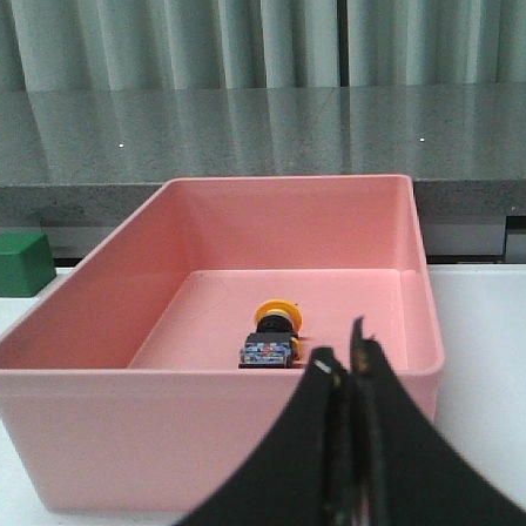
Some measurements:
For alignment with the pink bin at 213,432, is a rightward move of the end effector required? Answer yes or no.
No.
For alignment with the button at 272,335, is a rightward move of the end effector required? Answer yes or no.
No.
How far ahead of the fingertips is the pink bin at 213,432, measured along the gripper's pointing direction?
143 millimetres.
Would the hand remain short of the button at 272,335 following a 200 millimetres forward move along its axis? Answer yes or no.
Yes.
